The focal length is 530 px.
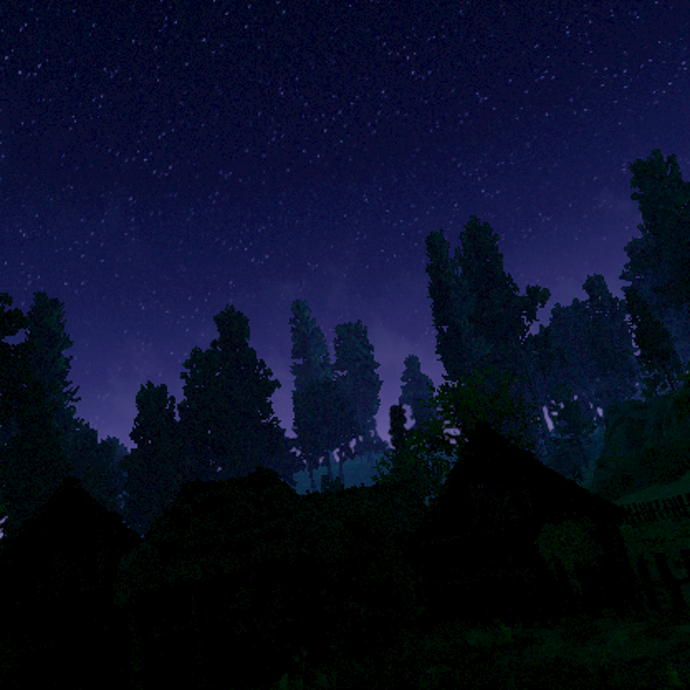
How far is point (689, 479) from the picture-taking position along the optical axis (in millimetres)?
50010

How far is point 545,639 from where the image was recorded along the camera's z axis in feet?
38.6

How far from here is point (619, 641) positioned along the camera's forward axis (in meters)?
10.3

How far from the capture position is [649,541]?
29627 mm

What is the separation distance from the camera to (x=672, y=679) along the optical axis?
7.30 m

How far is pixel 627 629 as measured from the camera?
433 inches
